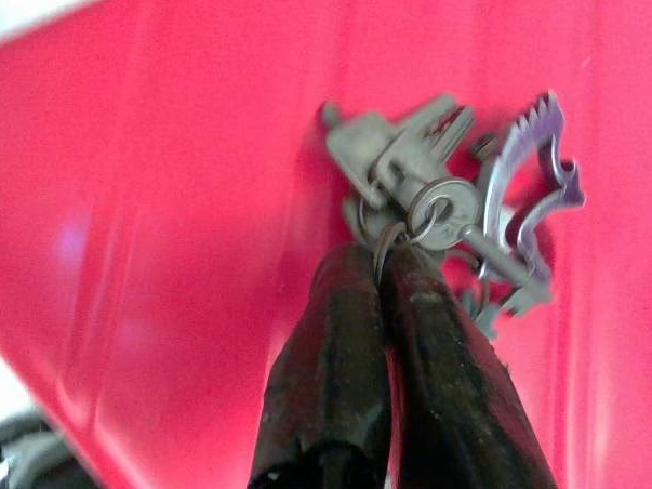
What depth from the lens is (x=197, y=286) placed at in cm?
10.9

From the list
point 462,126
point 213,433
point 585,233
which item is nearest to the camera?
point 213,433

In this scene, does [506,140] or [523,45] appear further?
[523,45]

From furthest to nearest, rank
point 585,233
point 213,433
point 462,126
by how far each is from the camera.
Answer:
point 585,233 > point 462,126 > point 213,433

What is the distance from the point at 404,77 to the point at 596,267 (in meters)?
0.097

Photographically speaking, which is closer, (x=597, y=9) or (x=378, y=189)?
(x=378, y=189)

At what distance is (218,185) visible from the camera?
0.112 metres

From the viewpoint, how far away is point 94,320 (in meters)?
0.101

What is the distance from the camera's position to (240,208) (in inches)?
4.44

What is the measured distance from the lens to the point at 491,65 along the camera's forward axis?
14.4 centimetres

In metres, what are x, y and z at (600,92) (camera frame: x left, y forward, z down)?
(-0.106, 0.163, -0.058)

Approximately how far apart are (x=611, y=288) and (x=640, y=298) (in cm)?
1.6

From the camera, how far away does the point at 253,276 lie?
0.113m

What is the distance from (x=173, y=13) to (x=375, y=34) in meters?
0.058

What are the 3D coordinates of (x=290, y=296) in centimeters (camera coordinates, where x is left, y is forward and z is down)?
(0.9, 11.5, 1.4)

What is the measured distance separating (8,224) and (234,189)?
0.051 meters

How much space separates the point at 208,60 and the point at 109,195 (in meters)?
0.043

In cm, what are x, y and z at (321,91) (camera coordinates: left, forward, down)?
(0.1, 12.2, -4.3)

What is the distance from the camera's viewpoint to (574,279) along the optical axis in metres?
0.150

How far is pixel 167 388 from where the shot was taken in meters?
0.105

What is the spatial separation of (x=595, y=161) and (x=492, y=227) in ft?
0.225

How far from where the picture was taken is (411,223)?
4.47 inches

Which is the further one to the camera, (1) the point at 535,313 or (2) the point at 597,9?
(2) the point at 597,9
